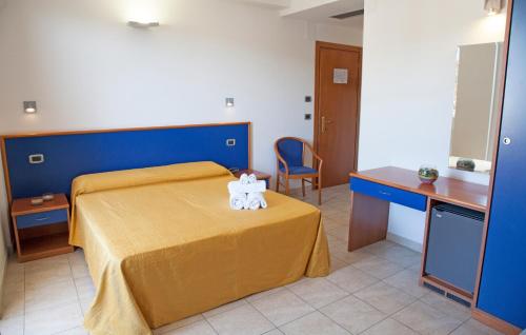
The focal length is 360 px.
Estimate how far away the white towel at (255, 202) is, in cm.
277.9
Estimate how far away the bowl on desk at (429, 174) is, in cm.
268.9
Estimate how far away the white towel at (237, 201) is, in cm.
280.3
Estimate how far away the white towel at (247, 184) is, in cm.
283.8
